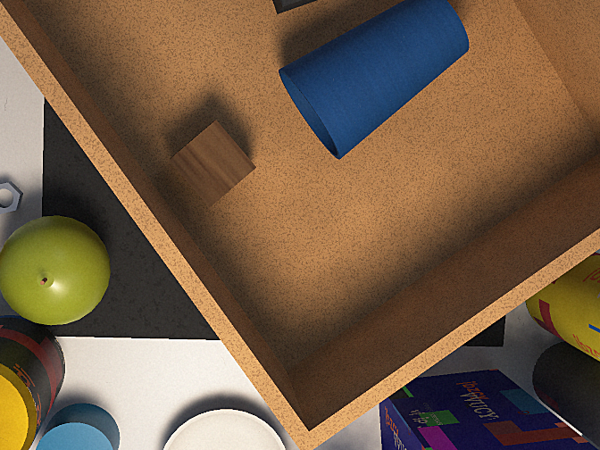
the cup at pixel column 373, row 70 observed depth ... 49.7 centimetres
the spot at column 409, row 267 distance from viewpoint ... 58.3 centimetres
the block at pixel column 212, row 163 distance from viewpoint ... 51.7 centimetres
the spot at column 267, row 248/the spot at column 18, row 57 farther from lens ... the spot at column 267, row 248
